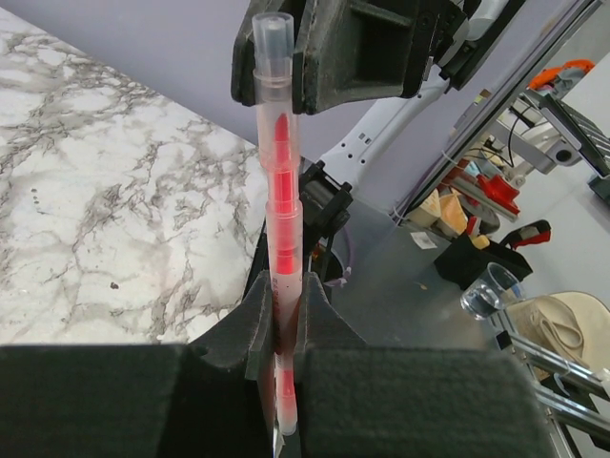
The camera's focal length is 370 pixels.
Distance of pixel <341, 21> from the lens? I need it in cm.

The depth is 9.7 centimeters.

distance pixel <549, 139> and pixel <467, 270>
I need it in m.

Approximately 0.302 meters.

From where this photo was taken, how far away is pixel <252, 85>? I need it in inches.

Roughly 3.2 inches from the viewpoint.

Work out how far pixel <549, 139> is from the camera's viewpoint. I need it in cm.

About 73.0 centimeters.

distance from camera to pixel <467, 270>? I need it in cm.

Close to 76.2 centimeters.

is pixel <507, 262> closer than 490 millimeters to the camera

no

